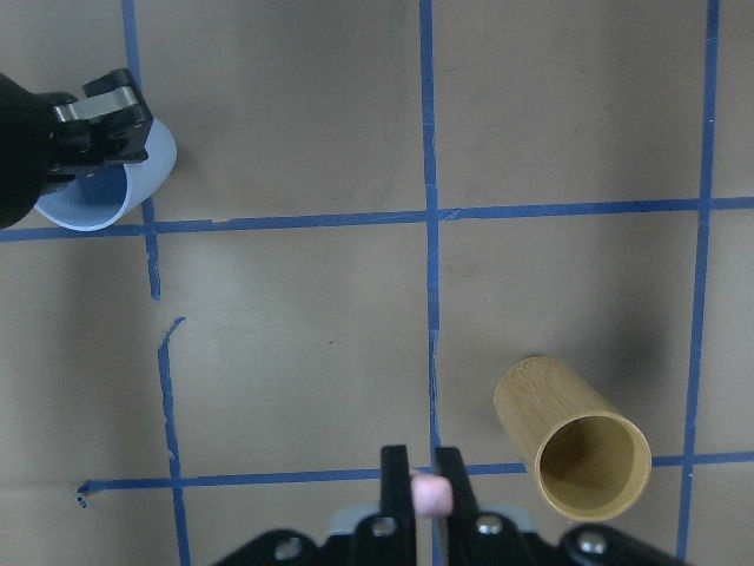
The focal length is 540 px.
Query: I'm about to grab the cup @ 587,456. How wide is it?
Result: 0.074 metres
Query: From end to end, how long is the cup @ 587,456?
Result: 0.144 metres
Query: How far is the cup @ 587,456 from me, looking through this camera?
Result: 0.447 metres
